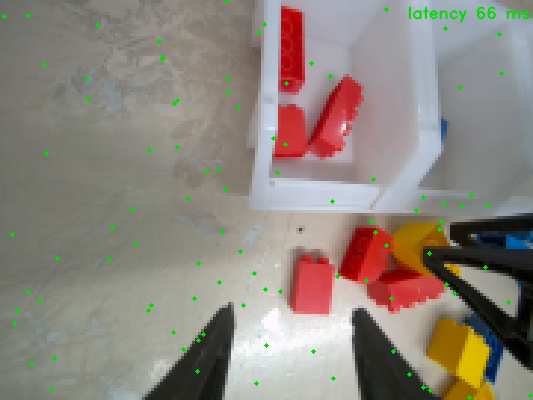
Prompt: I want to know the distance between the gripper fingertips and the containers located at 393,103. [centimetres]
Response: 16.7 centimeters

